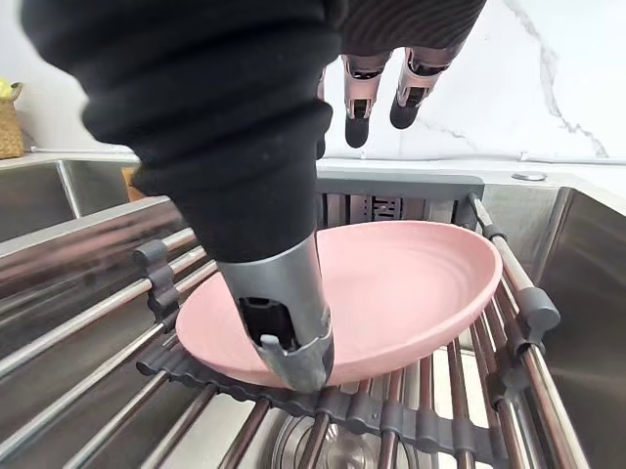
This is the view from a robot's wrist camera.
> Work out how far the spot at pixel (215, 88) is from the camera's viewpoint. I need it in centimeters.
3.3 centimeters
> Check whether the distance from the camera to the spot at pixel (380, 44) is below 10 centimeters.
Yes
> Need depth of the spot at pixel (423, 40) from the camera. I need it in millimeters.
76 millimeters
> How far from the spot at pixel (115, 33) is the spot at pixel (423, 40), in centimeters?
7.6 centimeters
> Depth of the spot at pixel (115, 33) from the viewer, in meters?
0.029 meters
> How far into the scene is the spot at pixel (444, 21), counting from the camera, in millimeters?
69 millimeters
